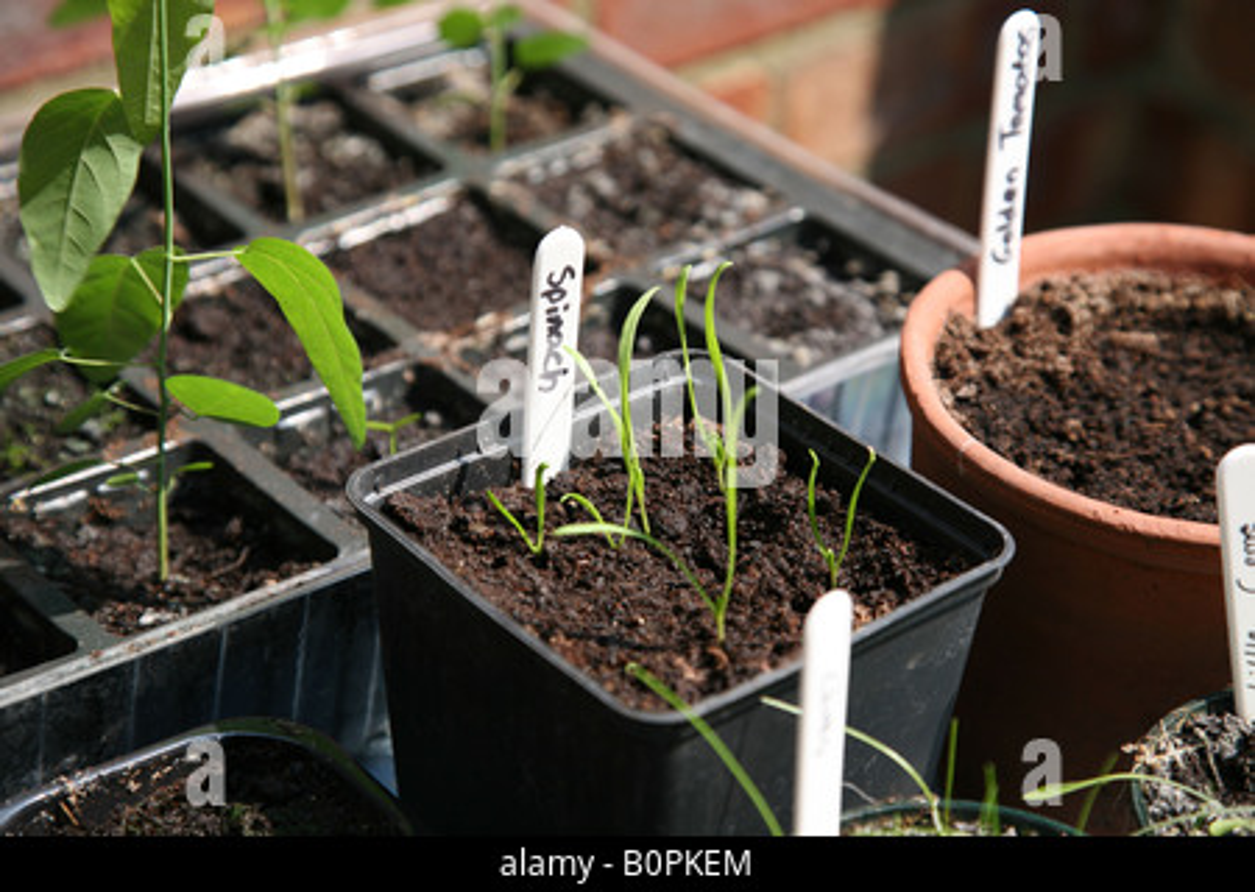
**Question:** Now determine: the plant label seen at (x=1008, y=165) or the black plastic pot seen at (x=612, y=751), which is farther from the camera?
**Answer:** the plant label

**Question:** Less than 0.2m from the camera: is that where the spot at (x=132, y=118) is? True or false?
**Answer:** false

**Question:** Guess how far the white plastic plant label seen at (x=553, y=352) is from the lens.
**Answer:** 50cm

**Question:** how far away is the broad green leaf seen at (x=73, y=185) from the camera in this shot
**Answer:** 49cm

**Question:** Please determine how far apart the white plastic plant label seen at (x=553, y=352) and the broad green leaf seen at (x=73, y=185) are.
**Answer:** 10cm

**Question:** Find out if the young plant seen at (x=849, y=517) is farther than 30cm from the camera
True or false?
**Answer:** true

